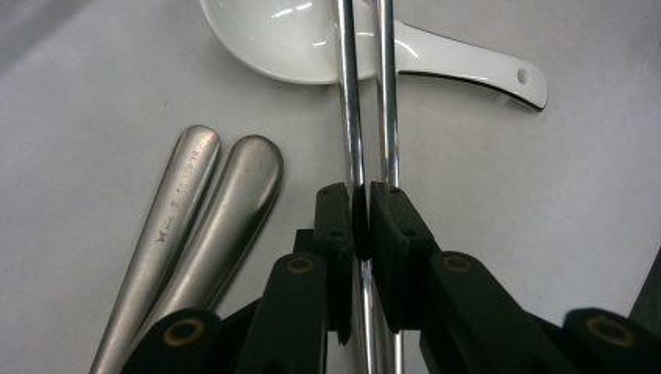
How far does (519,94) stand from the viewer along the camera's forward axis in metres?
0.13

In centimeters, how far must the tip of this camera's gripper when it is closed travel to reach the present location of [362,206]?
1.5

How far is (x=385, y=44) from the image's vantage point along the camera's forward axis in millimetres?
101

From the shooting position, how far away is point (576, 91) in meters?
0.15

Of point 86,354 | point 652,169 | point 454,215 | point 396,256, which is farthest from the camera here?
point 652,169

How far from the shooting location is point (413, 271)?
7.2cm

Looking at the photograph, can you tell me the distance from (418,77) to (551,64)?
0.210 feet

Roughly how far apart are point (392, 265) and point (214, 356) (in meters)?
0.04

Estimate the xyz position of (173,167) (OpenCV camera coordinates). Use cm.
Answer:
(-4.9, -0.6, 10.6)

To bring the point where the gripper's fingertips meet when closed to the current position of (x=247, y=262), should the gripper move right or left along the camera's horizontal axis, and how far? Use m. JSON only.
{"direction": "left", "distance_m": 0.036}

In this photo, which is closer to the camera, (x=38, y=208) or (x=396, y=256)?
(x=396, y=256)

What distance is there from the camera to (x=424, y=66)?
0.12 m

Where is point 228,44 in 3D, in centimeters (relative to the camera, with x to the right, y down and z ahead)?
(-2.9, -4.1, 9.7)

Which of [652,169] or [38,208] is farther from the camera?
[652,169]

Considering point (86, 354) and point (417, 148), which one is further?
point (417, 148)

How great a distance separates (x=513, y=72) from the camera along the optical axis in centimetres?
12.6

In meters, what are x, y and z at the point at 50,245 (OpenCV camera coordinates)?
(-0.081, 0.017, 0.097)

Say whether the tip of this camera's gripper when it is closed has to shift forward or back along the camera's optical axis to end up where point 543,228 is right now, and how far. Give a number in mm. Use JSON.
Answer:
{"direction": "forward", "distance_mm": 20}

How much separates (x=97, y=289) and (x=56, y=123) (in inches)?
2.03

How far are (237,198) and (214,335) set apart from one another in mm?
60

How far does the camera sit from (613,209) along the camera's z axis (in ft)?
0.47

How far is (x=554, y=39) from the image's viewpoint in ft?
0.48

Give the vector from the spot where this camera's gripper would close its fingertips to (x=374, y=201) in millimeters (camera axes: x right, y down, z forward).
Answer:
(2, -4, -23)

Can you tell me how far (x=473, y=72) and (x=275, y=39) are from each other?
0.07 metres

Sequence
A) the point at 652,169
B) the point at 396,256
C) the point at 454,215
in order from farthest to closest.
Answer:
the point at 652,169
the point at 454,215
the point at 396,256

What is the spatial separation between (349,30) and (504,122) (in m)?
0.08

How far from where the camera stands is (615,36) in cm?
15.6
